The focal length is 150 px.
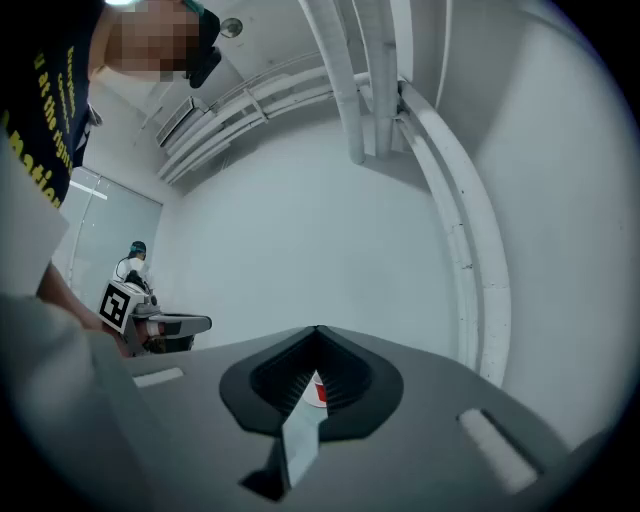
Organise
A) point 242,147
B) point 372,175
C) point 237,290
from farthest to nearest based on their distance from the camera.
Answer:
point 242,147 > point 237,290 > point 372,175

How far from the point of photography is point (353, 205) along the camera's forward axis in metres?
1.018

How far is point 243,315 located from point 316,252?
2.575 ft

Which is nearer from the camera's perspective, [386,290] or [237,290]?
[386,290]

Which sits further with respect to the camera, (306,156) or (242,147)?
(242,147)

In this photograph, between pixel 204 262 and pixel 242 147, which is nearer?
pixel 204 262

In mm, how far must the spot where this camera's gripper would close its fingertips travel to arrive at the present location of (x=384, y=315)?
870

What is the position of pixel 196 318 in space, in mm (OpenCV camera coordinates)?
(-196, 106, 192)

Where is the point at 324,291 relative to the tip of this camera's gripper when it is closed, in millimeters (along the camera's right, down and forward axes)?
(48, 199, 851)

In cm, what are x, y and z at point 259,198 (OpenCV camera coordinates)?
(-54.5, -50.5, 130.4)

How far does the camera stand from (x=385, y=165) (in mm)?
1008

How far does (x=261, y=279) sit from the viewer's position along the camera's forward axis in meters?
1.114

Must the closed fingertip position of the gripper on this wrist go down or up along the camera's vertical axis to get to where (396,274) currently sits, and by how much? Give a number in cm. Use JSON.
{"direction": "down", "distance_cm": 7.8}

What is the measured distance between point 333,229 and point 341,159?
63.6 centimetres

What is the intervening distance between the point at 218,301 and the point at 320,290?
97.7 centimetres

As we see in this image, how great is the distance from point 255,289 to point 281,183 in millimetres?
938

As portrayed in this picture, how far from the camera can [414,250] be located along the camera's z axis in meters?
0.834

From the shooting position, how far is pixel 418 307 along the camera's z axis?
758 mm

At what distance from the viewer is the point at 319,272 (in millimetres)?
994

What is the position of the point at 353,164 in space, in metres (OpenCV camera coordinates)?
(0.283, -0.709, 1.092)

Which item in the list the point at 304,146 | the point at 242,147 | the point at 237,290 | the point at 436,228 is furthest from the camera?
the point at 242,147

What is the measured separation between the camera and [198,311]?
126.2cm

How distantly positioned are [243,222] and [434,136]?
146.4cm

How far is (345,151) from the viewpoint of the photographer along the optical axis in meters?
1.143

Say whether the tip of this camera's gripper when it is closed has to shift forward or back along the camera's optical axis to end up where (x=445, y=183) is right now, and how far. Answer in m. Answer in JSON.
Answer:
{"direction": "forward", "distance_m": 0.377}

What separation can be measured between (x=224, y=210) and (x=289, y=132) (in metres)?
1.139

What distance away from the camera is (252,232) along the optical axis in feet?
4.063
